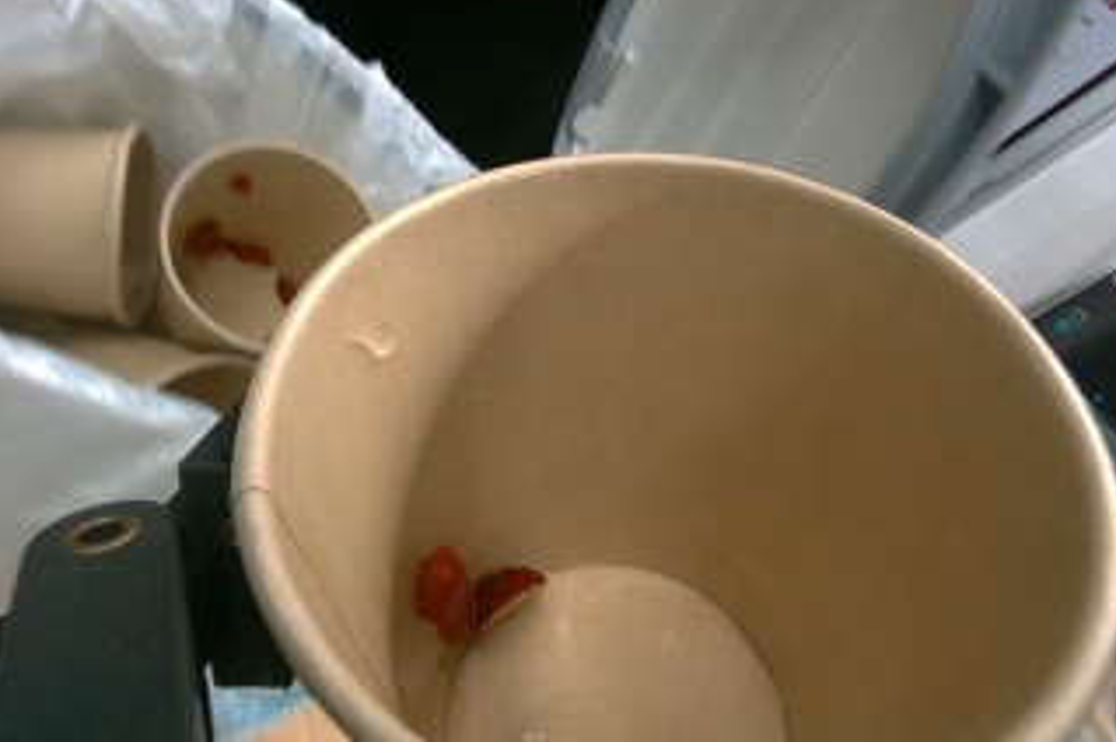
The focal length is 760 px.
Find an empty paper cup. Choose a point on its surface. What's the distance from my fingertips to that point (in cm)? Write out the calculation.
Where the fingertips would meet: pixel (621, 366), depth ≈ 11.2 cm
Empty paper cup: pixel (662, 481), depth ≈ 13.7 cm
Forward = object depth − fingertip depth = 13.7 − 11.2 = 2.5 cm
Right of the fingertips ≈ 1.0 cm
Down from the fingertips ≈ 2.2 cm
Total distance = √(forward² + right² + down²) = √(2.5² + 1.0² + 2.2²) = 3.5 cm
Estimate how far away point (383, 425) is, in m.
0.092
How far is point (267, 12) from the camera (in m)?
0.265
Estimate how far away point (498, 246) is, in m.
0.096
